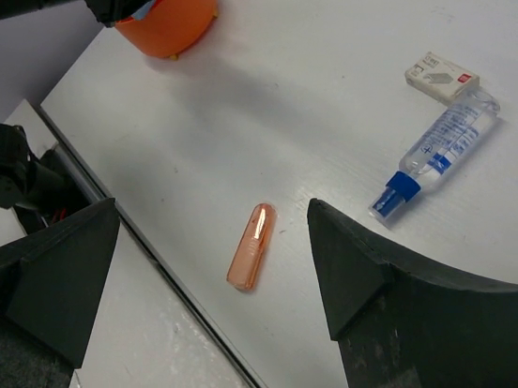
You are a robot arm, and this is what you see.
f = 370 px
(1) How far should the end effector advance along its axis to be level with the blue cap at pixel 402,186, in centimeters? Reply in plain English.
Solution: That'd be 9.5 centimeters.
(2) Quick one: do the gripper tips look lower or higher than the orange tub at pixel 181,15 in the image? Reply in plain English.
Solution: The gripper tips are lower in the image.
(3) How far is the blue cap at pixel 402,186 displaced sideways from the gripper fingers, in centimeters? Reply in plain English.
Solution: My estimate is 14.8 centimeters right.
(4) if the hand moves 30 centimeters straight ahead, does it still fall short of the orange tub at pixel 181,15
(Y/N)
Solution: Y
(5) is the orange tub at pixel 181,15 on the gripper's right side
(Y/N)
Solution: N
